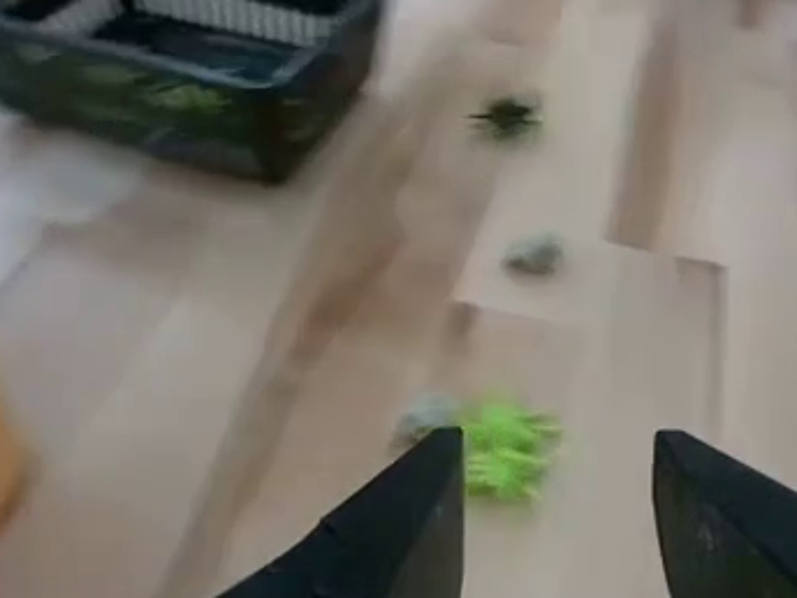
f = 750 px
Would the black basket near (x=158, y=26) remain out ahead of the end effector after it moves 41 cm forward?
Nope.

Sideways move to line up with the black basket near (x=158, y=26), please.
Left by 16.6 cm.

